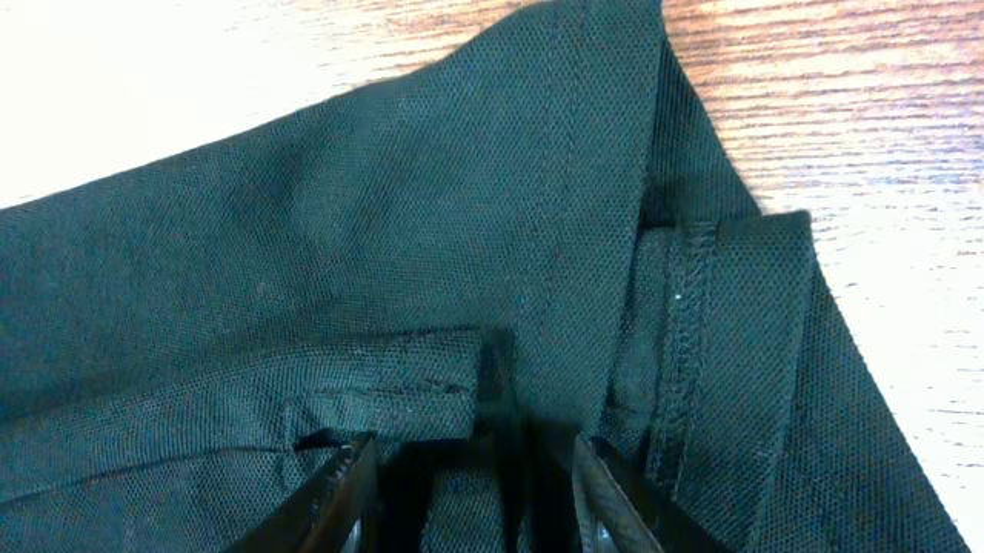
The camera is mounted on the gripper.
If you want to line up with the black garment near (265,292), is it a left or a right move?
Left
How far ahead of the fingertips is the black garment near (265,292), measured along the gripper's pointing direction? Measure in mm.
36 mm
